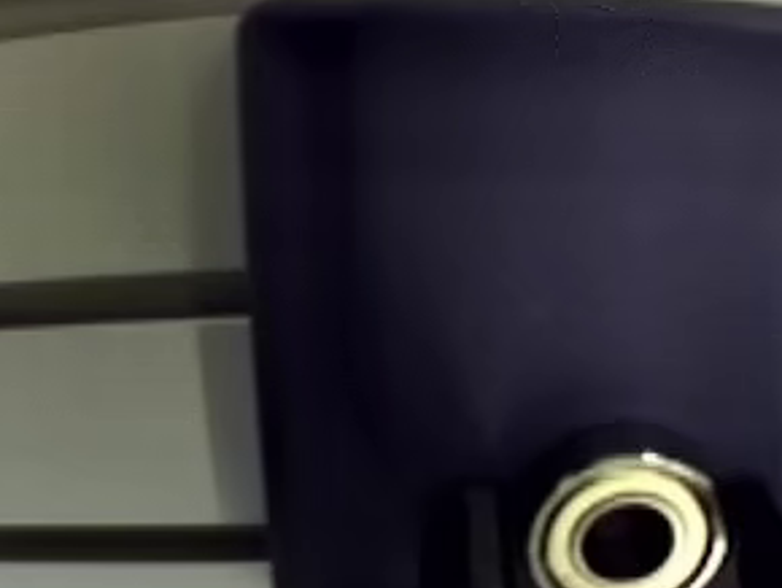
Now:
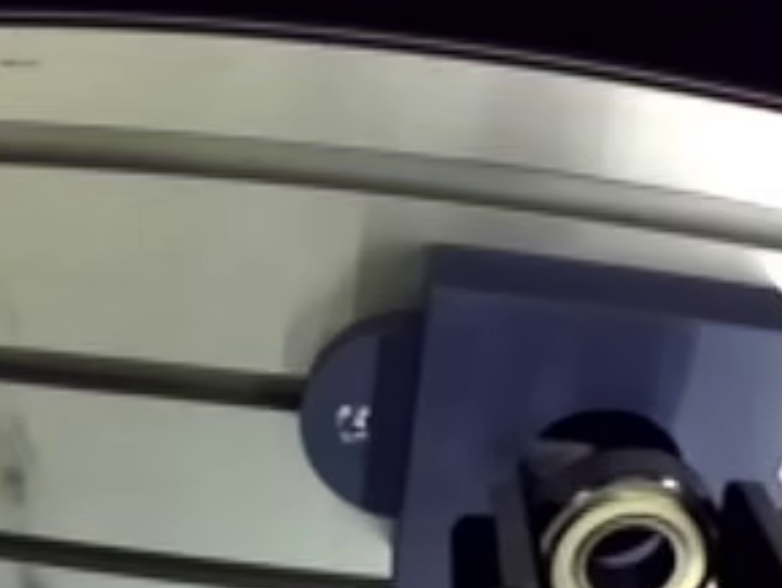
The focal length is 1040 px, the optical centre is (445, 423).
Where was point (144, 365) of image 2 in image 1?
out of view
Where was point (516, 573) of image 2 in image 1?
on the gripper
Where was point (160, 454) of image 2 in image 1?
out of view
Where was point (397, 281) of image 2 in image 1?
out of view
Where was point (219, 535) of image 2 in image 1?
out of view
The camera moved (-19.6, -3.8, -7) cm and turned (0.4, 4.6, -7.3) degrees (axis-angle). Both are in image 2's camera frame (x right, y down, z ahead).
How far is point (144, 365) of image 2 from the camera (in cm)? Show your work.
Match in image 1: out of view, so can't triangulate
Depth by eye ≈ 22.1 cm
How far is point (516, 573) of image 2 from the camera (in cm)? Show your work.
Match in image 1: it moves with the camera, so can't triangulate
Depth by eye ≈ 14.5 cm
